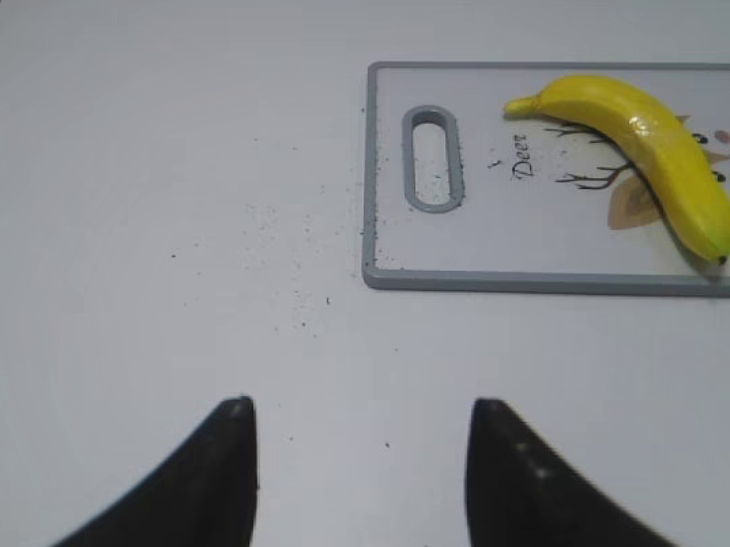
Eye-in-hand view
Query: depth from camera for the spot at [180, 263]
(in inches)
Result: That's 16.6 in.
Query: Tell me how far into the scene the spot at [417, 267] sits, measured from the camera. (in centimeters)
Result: The depth is 40.9 cm.
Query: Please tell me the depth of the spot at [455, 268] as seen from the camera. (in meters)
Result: I'd say 0.407 m.
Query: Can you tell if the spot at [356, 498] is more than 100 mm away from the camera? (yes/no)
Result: Yes
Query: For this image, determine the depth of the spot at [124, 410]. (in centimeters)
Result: That's 35.4 cm.
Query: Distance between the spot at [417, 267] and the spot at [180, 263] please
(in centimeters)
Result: Roughly 14.9 cm.
